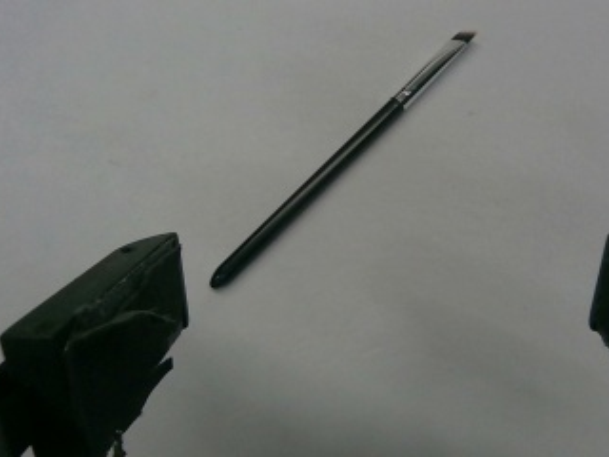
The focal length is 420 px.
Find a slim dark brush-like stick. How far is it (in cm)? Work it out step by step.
Position in the image: (358, 143)
Edge pixels: (212, 286), (469, 32)
Size in the image = sqrt((469 - 212)^2 + (286 - 32)^2) = 361 px
Actual size ≈ 15.3 cm
Distance from the camera = focal length * actual size / size in the image = 420 * 15.3 / 361 = 17.8 cm
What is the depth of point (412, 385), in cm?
14.2
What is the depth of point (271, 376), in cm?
14.7
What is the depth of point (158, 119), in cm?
18.4
